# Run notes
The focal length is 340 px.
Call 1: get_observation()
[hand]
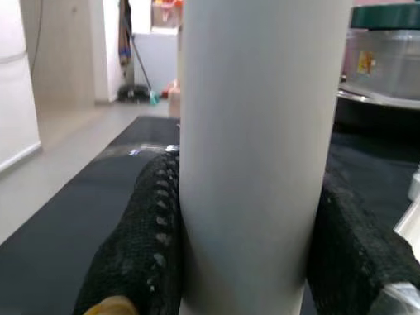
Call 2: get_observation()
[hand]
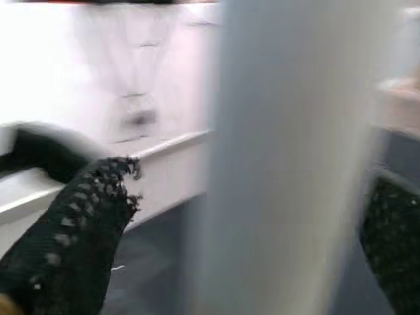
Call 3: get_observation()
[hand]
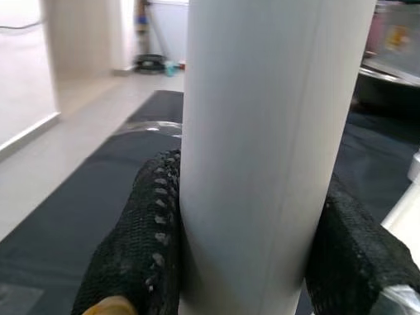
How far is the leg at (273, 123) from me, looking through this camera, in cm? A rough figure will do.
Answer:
It's about 6 cm away.
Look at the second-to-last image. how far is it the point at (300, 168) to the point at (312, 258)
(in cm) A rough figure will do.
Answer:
They're about 2 cm apart.
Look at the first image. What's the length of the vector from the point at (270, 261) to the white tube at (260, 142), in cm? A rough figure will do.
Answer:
That's roughly 3 cm.
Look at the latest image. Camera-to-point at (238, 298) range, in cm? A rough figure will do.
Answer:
The depth is 7 cm.
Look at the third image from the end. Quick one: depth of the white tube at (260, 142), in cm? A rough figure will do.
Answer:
I'd say 6 cm.
